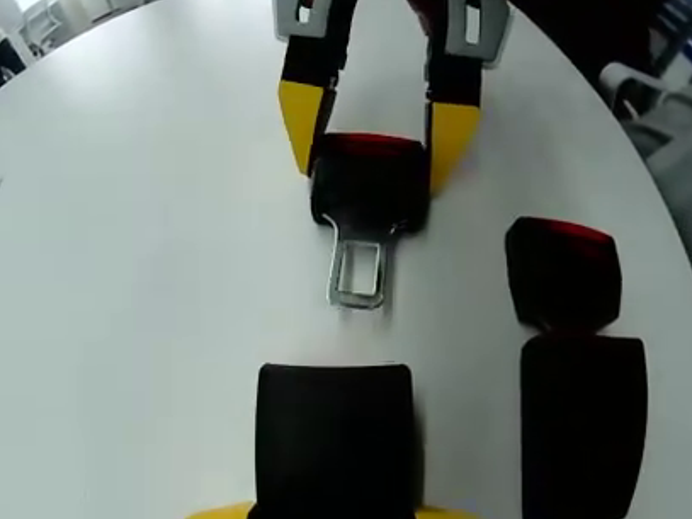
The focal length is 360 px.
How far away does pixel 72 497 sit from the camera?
4.16 inches

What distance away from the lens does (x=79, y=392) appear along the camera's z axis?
0.132 m

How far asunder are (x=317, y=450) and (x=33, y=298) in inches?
7.79

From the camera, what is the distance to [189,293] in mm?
155

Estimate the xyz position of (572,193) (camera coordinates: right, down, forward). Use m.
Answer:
(0.133, -0.046, 0.183)

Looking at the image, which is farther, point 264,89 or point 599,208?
point 264,89

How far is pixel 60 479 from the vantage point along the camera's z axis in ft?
0.360

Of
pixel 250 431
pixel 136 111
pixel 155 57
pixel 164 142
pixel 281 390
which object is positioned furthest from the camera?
pixel 155 57

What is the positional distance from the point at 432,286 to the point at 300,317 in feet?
0.192

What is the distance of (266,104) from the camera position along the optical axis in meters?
0.220

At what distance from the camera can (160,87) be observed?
0.247 m

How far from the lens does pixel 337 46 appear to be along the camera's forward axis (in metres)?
0.139

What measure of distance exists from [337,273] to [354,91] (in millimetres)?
140

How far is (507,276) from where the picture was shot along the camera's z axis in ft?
0.512

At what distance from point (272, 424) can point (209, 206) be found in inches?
4.84

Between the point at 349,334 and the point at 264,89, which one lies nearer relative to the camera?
the point at 349,334

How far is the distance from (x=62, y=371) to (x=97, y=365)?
2.7 cm

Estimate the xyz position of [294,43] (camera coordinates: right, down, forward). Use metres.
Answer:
(-0.020, -0.097, 0.138)

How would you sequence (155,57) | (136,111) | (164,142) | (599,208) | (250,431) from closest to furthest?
1. (250,431)
2. (599,208)
3. (164,142)
4. (136,111)
5. (155,57)

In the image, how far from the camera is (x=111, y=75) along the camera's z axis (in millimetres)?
279

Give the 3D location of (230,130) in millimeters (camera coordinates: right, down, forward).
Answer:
(-70, -84, 208)

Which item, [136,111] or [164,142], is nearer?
[164,142]

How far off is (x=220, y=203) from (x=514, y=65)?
0.261 m
